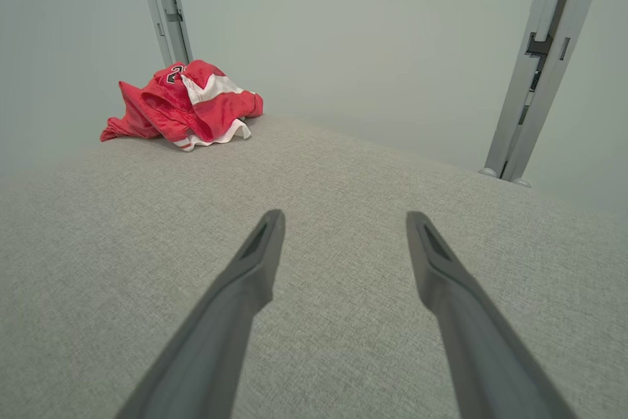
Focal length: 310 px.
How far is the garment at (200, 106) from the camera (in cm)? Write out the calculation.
True size: about 21.0 cm
Edge pixels: (122, 96), (262, 114)
Apparent size = sqrt((262 - 122)^2 + (114 - 96)^2) = 141 px
Depth = focal length * true size / apparent size = 310 * 21.0 / 141 = 46.2 cm
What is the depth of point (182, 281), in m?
0.232
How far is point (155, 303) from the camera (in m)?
0.218
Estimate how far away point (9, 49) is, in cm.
68.9
